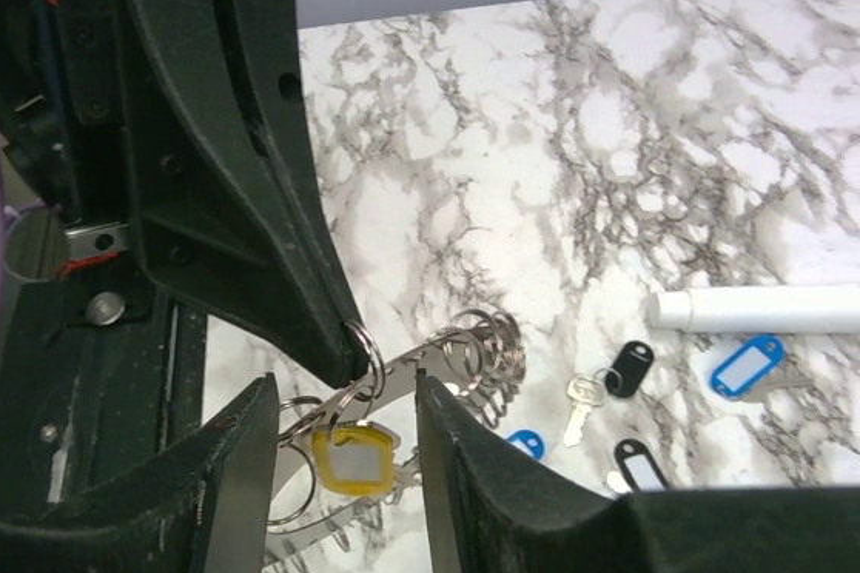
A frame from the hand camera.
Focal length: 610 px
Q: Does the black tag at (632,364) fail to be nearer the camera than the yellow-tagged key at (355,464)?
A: Yes
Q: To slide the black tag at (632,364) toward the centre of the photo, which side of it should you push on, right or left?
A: Right
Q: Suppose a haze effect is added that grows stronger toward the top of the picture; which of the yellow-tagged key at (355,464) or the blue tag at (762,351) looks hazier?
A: The blue tag
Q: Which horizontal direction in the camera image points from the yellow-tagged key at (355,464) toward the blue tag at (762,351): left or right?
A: Right
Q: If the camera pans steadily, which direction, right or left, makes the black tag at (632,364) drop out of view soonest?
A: Left
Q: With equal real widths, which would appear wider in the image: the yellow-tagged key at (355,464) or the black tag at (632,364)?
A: The yellow-tagged key
